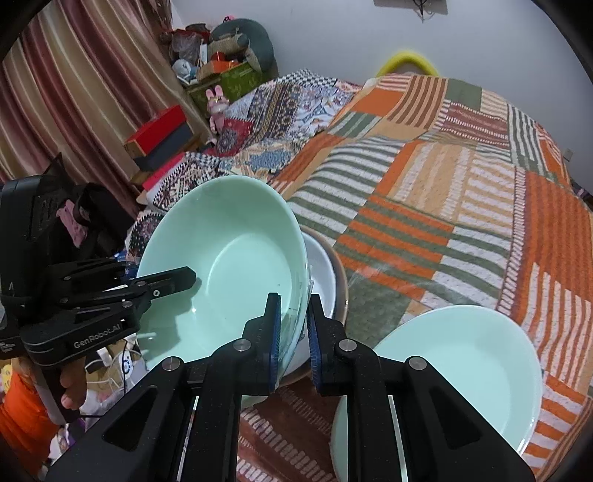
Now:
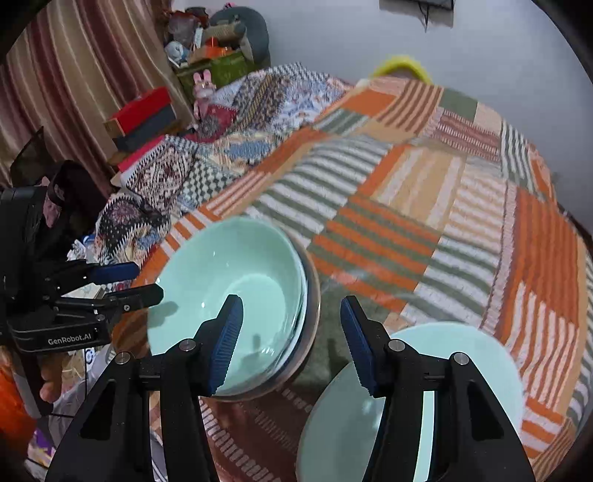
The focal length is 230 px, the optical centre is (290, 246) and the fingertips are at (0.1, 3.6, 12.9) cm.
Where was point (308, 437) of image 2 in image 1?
[339, 425]
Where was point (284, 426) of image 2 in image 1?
[319, 411]
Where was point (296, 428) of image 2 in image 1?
[329, 412]
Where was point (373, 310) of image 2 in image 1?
[396, 299]
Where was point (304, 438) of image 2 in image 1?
[335, 424]
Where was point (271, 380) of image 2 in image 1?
[304, 367]
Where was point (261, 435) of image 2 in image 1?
[297, 420]
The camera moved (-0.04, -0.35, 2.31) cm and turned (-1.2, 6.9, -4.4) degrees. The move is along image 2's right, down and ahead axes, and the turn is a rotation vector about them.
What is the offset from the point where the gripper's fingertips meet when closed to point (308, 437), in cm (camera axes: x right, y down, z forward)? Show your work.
Match in image 1: (339, 425)
Lens distortion: too large to triangulate
Estimated depth ≈ 11.2 cm
Right of the camera ≈ 1.2 cm
Down from the camera ≈ 12.6 cm
Offset = (right, down, depth) − fingertips = (1.2, 12.6, 11.2) − (0.1, 3.6, 12.9) = (1.1, 9.0, -1.7) cm
Between the fingers? no
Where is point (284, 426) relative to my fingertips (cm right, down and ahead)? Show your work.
Match in image 1: (319, 411)
Lens distortion: too large to triangulate
Estimated depth ≈ 14.1 cm
Right of the camera ≈ -0.4 cm
Down from the camera ≈ 14.4 cm
Offset = (right, down, depth) − fingertips = (-0.4, 14.4, 14.1) − (0.1, 3.6, 12.9) = (-0.5, 10.8, 1.2) cm
Between the fingers? no
